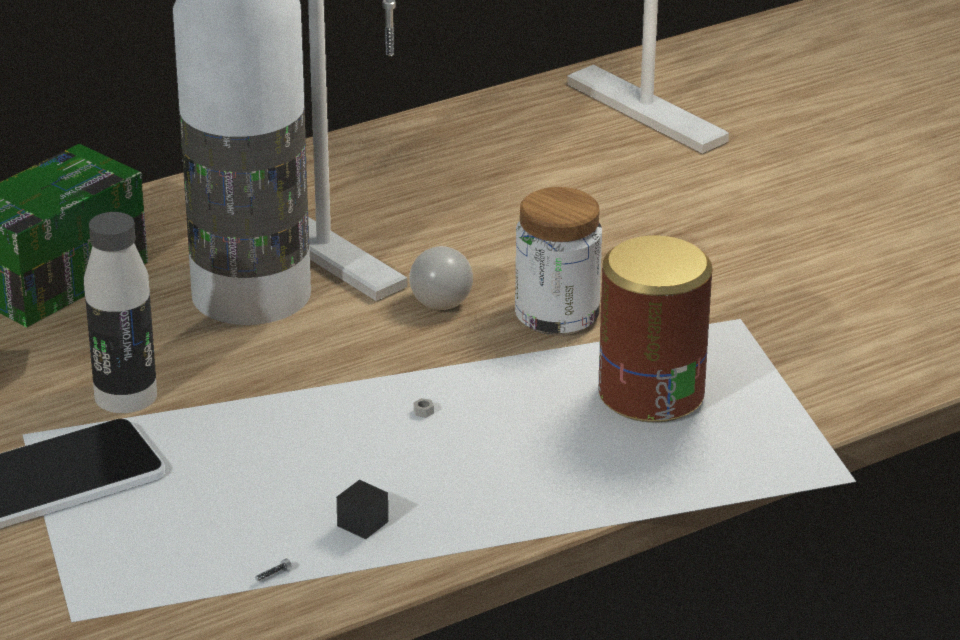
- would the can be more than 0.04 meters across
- Yep
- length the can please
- 0.13 meters
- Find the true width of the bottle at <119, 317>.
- 0.04 meters
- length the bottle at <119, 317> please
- 0.14 meters
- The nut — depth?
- 1.79 meters
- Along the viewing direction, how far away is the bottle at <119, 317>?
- 1.75 meters
